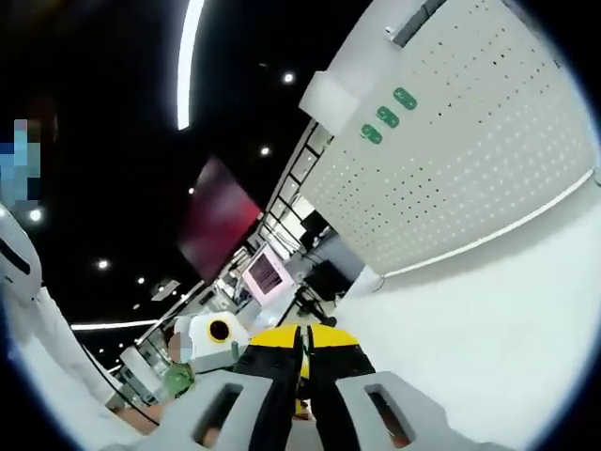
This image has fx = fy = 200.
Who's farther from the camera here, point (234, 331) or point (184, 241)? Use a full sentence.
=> Out of point (234, 331) and point (184, 241), the one further from the camera is point (184, 241).
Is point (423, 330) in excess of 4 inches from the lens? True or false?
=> true
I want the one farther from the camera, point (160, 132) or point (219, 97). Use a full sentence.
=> Between point (160, 132) and point (219, 97), the one lying at greater depth is point (219, 97).
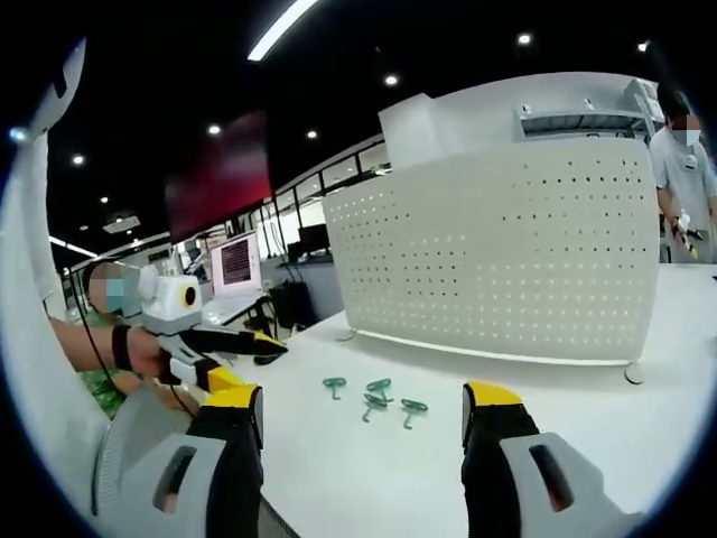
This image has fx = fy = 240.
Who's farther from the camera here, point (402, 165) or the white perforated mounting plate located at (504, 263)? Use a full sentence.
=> Out of point (402, 165) and the white perforated mounting plate located at (504, 263), the one further from the camera is point (402, 165).
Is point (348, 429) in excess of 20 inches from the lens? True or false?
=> false
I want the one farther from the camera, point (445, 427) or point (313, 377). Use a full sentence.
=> Between point (445, 427) and point (313, 377), the one lying at greater depth is point (313, 377).
